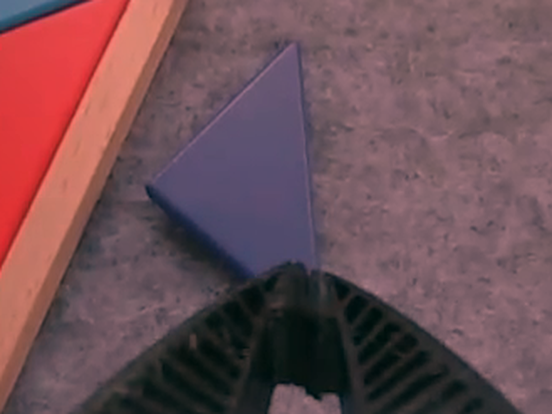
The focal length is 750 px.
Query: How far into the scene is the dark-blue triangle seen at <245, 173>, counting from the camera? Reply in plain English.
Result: The scene depth at the dark-blue triangle seen at <245, 173> is 15.9cm.
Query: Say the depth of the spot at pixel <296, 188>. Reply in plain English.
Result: The range from the camera to the spot at pixel <296, 188> is 15.8cm.
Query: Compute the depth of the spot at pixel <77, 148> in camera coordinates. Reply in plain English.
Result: The spot at pixel <77, 148> appears at a camera distance of 16.3cm.
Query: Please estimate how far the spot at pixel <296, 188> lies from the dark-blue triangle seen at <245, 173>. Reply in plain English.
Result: The spot at pixel <296, 188> and the dark-blue triangle seen at <245, 173> are 1.1cm apart.
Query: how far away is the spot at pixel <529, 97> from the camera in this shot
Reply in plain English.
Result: The spot at pixel <529, 97> sits 17.2cm from the camera.
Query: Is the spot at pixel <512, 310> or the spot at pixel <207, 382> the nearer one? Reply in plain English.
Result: Of the spot at pixel <512, 310> and the spot at pixel <207, 382>, the camera is closer to the spot at pixel <207, 382>.
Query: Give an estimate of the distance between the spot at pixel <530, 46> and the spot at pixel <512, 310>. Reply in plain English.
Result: Measured point to point, the spot at pixel <530, 46> and the spot at pixel <512, 310> are 6.3cm apart.
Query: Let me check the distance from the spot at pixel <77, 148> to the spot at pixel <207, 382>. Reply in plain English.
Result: Going straight from the spot at pixel <77, 148> to the spot at pixel <207, 382> covers 7.9cm.
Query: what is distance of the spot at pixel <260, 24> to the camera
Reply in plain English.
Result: Along the camera's viewing axis, the spot at pixel <260, 24> is 17.8cm out.
